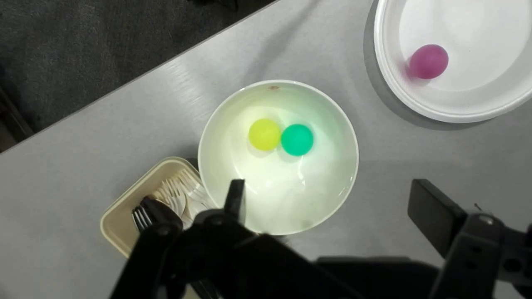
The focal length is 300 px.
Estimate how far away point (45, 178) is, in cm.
42.4
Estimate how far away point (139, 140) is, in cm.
40.9
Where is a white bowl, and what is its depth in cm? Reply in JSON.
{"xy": [283, 187], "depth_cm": 40.0}
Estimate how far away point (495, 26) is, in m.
0.365
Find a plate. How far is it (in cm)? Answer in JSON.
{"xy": [481, 74], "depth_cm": 37.8}
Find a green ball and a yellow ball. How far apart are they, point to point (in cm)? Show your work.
Green ball: pixel (297, 140), depth ≈ 36.2 cm
Yellow ball: pixel (264, 134), depth ≈ 36.6 cm
Offset in the image plane ≈ 4.0 cm
Depth offset = 36.6 − 36.2 = 0.4 cm
Straight-line distance = √(offset in the image plane² + depth offset²) = √(4.0² + 0.4²) = 4.0 cm
